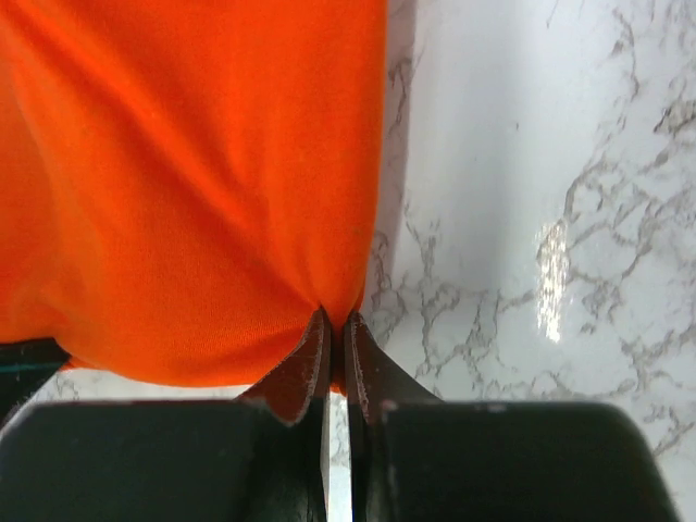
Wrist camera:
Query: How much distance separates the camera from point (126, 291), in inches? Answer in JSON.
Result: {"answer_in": 6.4}
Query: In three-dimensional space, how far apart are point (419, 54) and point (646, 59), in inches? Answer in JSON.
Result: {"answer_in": 2.5}
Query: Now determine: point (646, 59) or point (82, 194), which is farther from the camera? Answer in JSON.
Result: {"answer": "point (82, 194)"}
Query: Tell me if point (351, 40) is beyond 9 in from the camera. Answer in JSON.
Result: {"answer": false}
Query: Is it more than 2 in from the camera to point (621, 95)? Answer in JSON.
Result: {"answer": true}
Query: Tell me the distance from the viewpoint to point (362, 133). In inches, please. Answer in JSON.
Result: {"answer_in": 5.3}
